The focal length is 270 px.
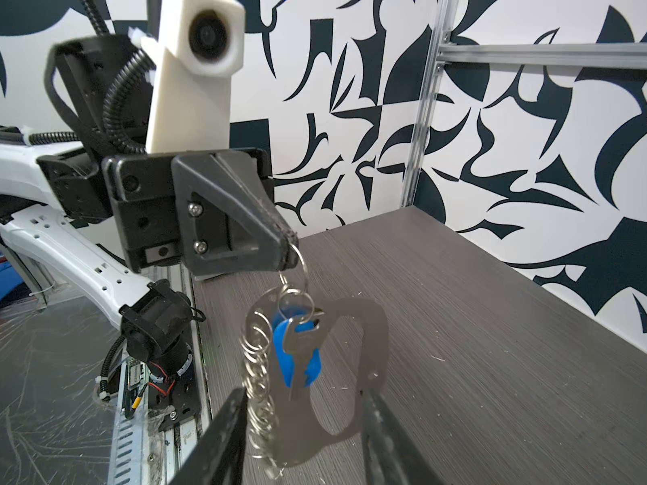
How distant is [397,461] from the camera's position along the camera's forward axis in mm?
63

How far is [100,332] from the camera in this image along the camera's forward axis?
48.8cm

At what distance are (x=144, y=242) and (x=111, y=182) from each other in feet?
0.113

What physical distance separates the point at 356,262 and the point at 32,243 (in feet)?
1.933

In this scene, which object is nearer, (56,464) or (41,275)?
(56,464)

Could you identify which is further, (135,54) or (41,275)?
(41,275)

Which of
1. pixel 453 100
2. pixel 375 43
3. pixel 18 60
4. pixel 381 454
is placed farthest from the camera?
pixel 453 100

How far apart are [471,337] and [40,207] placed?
72.5 centimetres

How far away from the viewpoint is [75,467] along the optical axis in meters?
0.327

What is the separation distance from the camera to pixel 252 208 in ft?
0.418

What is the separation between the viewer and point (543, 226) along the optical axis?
2.108 ft

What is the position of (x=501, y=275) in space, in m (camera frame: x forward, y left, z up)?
(0.668, -0.413, -0.072)

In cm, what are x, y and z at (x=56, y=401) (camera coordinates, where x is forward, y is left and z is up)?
(38.8, 41.5, -23.1)

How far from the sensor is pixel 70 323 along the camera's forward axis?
1.640ft

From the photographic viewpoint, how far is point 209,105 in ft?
0.517

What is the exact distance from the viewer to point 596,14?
50.1 centimetres

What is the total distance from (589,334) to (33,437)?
0.931 meters
